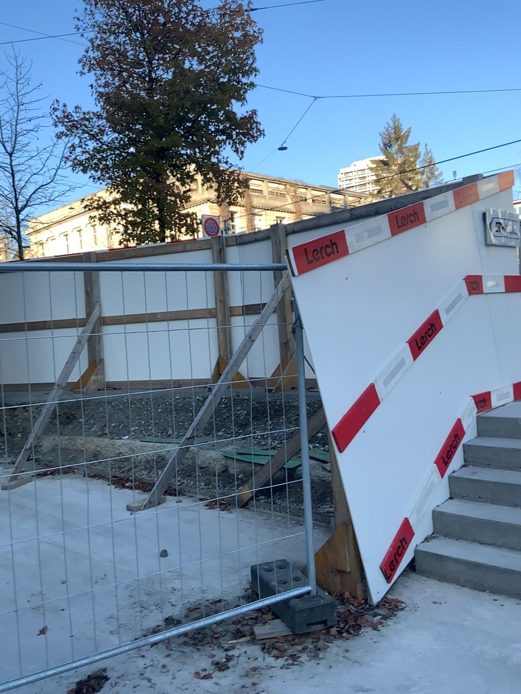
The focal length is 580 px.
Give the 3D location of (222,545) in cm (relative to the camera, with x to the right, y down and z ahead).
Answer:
(-28, 158, 443)

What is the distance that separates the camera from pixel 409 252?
13.2 ft

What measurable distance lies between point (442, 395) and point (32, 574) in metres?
3.22

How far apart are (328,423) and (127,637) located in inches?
64.0

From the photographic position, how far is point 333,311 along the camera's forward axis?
3.31 m

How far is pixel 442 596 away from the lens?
11.1ft

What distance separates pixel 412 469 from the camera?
3.96 m

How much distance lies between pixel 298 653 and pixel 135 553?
1.88 m

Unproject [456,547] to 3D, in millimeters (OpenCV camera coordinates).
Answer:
(1224, 1297, 3596)

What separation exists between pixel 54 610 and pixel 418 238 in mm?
3413

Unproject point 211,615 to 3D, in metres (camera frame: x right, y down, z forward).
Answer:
(-0.25, 1.43, 2.98)

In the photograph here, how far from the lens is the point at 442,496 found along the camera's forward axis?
4.06 m

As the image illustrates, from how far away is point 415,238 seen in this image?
13.4ft

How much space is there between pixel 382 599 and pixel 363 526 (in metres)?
0.41

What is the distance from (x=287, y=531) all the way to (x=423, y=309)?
207 centimetres

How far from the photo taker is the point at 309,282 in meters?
3.14

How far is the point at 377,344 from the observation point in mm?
3672

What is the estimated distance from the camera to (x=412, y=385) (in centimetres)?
400
